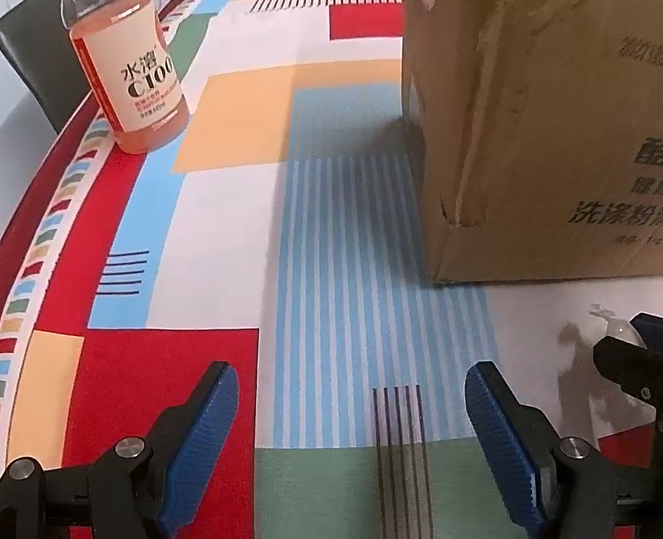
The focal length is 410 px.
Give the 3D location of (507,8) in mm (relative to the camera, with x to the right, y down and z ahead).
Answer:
(42, -63, 77)

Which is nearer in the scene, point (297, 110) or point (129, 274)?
point (129, 274)

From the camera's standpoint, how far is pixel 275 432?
6.21 inches

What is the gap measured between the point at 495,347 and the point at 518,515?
10.8 centimetres

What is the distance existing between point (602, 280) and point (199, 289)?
211 millimetres

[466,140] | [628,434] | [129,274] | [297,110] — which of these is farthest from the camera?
[297,110]

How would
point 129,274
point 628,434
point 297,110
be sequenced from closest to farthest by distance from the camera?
point 628,434
point 129,274
point 297,110

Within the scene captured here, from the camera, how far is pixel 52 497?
0.209 feet

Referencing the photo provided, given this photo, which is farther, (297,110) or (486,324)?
(297,110)

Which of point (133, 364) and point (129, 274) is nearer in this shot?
point (133, 364)

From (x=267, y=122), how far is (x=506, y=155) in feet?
0.650

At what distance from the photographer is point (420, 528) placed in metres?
0.131

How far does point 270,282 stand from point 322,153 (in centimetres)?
9.6

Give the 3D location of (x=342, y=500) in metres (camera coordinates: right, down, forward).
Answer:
(0.003, 0.090, 0.140)

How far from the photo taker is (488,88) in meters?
0.097

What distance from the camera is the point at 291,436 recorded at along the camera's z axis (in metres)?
0.157

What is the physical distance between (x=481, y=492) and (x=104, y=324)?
19.7cm

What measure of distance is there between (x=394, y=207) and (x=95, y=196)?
0.202m

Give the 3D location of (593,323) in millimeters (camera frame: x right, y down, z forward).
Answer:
(129, 27, 169)

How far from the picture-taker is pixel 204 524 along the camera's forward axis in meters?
0.137

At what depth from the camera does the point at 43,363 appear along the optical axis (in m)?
0.178

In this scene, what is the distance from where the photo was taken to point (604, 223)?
14.0cm

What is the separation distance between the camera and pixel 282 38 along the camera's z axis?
13.84 inches
